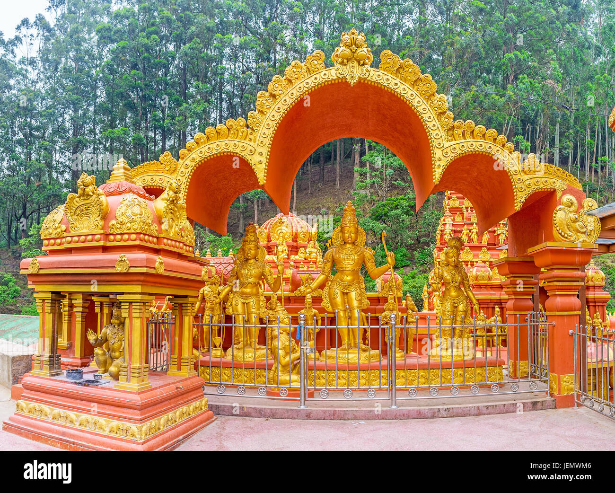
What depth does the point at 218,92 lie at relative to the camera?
38094mm

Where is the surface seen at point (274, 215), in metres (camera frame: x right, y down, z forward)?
(-2.78, -2.62, 35.53)

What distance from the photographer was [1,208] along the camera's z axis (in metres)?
34.6

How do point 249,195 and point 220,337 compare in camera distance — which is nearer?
point 220,337

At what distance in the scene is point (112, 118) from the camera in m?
36.3

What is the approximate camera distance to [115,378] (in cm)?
498

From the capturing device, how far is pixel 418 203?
8.00 m

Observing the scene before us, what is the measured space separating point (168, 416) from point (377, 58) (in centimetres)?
3380

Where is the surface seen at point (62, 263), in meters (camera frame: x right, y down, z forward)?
(-2.77, 0.19, 4.83)

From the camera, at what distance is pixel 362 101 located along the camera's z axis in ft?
23.1

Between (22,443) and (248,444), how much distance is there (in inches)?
94.9

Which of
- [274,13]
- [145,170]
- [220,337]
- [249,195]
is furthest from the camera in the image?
[274,13]

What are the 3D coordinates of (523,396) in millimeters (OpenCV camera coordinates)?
(3327, 2309, 6559)

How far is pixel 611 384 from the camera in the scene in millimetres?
9641

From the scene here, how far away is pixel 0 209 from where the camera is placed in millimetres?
34875

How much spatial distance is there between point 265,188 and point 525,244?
483cm

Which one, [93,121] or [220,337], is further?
[93,121]

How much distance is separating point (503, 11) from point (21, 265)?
41314mm

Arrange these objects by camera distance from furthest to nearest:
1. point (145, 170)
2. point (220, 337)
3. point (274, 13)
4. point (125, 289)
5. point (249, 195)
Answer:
point (274, 13) → point (249, 195) → point (220, 337) → point (145, 170) → point (125, 289)

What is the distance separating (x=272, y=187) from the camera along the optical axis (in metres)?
7.03

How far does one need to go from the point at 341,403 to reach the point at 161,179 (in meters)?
4.35

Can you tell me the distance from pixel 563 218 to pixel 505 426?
329 centimetres
